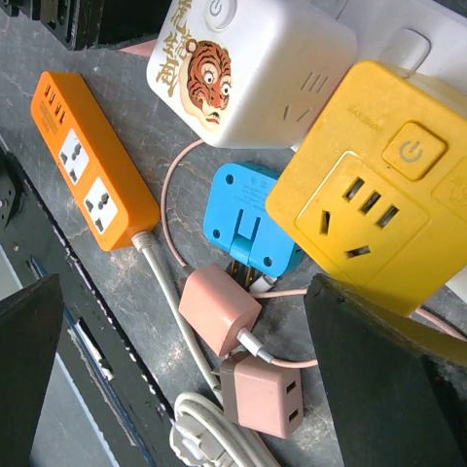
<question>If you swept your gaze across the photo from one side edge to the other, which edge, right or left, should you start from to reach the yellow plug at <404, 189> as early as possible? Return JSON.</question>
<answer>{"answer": "right"}</answer>
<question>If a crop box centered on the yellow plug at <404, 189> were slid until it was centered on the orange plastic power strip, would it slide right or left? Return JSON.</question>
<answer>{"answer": "left"}</answer>
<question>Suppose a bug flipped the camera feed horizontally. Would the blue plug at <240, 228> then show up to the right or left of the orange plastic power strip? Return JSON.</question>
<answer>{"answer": "left"}</answer>
